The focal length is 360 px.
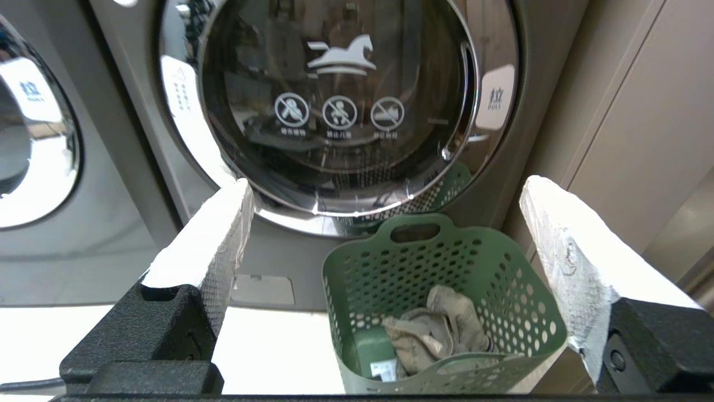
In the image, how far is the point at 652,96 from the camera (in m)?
0.525

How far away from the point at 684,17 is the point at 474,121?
27.6 cm

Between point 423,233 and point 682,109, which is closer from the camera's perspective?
point 682,109

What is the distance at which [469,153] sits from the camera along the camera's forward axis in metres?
0.619

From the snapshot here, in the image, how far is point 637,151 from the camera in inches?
23.11

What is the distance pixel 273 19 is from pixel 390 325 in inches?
23.88

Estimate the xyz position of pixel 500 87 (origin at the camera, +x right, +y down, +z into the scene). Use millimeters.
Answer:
(207, -172, 547)

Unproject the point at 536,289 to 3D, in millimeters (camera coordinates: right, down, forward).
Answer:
(324, 160, 677)

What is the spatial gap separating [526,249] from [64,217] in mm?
946

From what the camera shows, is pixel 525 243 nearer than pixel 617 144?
No

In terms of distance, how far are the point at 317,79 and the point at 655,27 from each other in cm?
45.2

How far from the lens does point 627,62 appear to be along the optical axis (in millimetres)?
504

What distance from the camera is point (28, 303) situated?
35.54 inches

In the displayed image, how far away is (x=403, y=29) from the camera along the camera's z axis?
0.497 metres

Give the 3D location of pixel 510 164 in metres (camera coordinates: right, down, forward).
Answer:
(0.263, -0.068, 0.650)

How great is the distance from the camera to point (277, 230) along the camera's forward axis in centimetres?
73.0

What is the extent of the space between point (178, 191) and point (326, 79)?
14.46 inches

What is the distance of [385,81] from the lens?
21.45 inches

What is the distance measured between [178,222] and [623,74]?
0.855 metres

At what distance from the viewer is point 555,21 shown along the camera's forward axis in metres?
0.493

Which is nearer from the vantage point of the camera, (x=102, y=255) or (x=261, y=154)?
(x=261, y=154)
